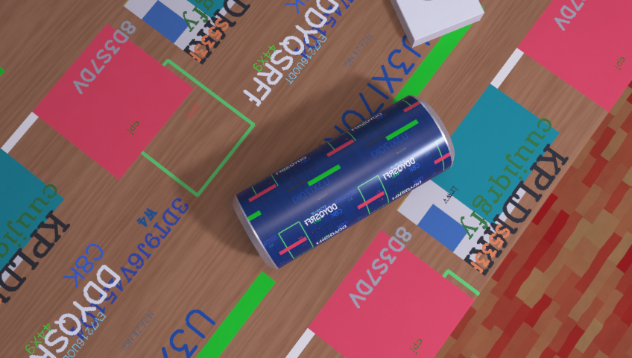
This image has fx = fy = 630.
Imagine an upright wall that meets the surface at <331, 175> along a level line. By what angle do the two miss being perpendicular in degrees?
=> 8
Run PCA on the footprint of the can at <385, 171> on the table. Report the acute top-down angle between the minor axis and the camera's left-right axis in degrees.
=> 62
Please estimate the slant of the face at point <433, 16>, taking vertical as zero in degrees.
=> 90
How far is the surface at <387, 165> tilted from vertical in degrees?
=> 73
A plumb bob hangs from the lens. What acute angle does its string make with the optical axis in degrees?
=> 9
